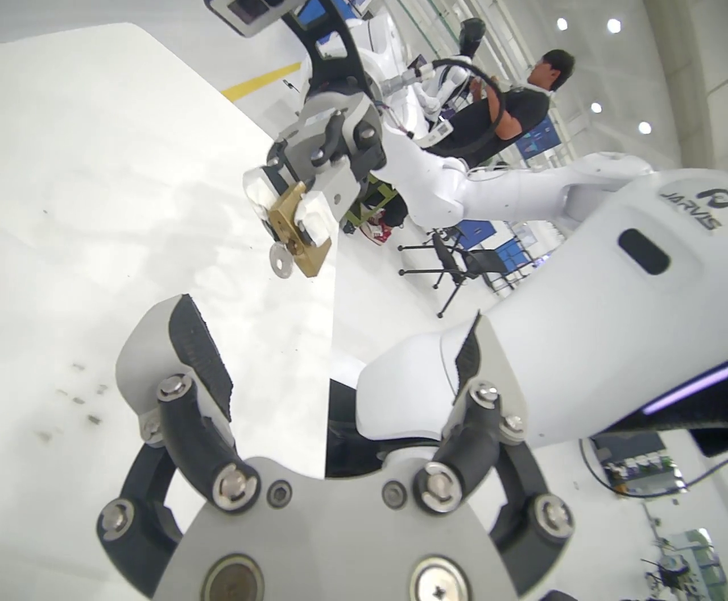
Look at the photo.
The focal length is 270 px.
the padlock at (298, 240) distance from lens:
143 mm
further back: the key at (280, 261) or the spot at pixel (449, 181):
the spot at pixel (449, 181)
distance the key at (280, 261) to the padlock at (298, 240):
16 mm
distance camera to the spot at pixel (492, 588):
45 mm
dist the spot at pixel (602, 527) to the spot at pixel (596, 79):
6357 mm
distance camera to the spot at pixel (383, 41):
231 mm
